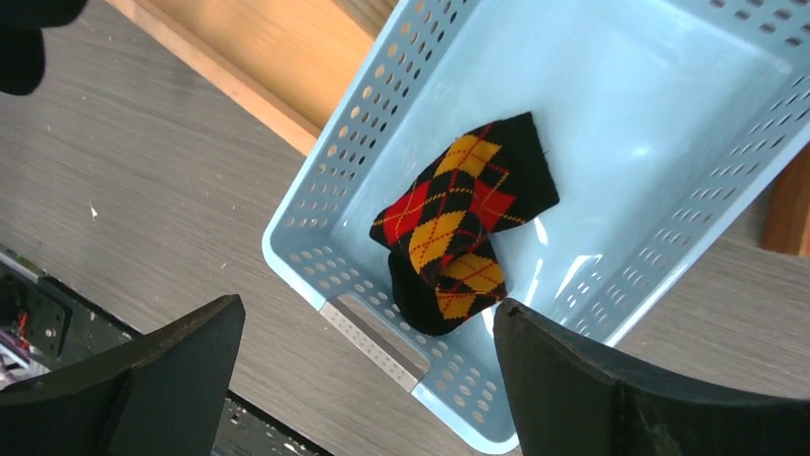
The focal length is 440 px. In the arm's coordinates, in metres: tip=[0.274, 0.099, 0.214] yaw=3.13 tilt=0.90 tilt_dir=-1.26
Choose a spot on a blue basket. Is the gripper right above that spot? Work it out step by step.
Blue basket: at (661, 83)
Going straight down, the gripper lands at: (456, 268)
Gap right in the image ≈ 0.125 m
Gap up in the image ≈ 0.118 m
Image right, in the arm's axes = (cos(yaw), sin(yaw)) = (cos(3.13), sin(3.13)) = (-1.000, 0.012)
Image up, in the arm's axes = (-sin(yaw), cos(yaw)) = (-0.012, -1.000)
Move = gap right · image right + gap up · image up = 0.125 · (-1.000, 0.012) + 0.118 · (-0.012, -1.000) = (-0.126, -0.116) m
New position = tip + move = (0.274, 0.099) + (-0.126, -0.116) = (0.148, -0.017) m
Length of the move = √((-0.126)² + (-0.116)²) = 0.171 m
Lined up (within 0.02 m)? 0.171 ≥ 0.02, so no
